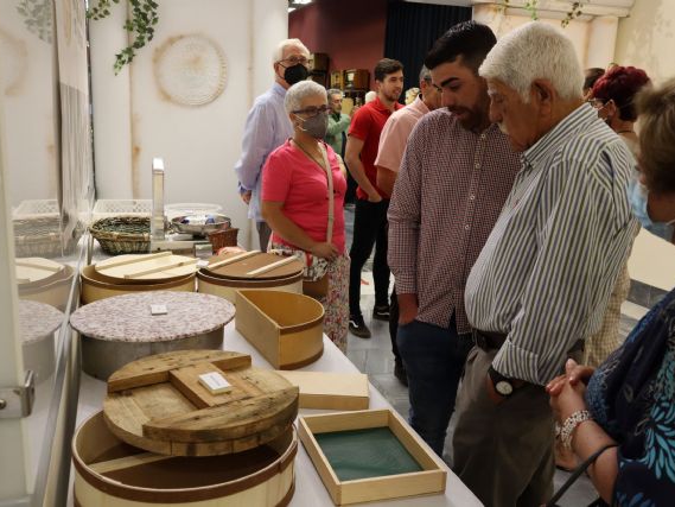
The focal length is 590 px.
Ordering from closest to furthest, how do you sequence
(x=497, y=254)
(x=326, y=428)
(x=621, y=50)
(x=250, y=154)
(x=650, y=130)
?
(x=650, y=130)
(x=326, y=428)
(x=497, y=254)
(x=250, y=154)
(x=621, y=50)

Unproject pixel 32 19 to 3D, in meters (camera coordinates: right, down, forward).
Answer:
(-0.51, -0.39, 0.98)

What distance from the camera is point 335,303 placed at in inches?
104

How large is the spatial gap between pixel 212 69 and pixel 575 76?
11.0ft

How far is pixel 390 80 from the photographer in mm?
4100

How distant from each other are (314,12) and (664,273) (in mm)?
8782

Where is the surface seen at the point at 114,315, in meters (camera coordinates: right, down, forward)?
(-0.52, 0.14, 1.35)

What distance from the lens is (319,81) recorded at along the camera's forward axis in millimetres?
11784

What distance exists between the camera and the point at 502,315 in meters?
1.46

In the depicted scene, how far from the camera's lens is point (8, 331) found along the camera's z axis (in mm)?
683

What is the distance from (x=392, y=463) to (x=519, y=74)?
91 cm

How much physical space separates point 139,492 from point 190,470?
0.14 m

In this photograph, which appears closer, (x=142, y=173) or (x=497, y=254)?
(x=497, y=254)

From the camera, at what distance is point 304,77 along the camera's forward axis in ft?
11.2

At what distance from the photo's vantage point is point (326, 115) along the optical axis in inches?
102

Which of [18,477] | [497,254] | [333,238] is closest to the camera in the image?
[18,477]

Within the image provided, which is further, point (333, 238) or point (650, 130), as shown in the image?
point (333, 238)

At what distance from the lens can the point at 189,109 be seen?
4.29 meters

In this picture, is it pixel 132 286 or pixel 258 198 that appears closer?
pixel 132 286

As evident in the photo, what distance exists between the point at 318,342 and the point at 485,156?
765 millimetres

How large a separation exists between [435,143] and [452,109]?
0.13 metres

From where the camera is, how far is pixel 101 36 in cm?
387

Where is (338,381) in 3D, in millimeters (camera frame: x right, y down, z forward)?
(3, 286, 1318)
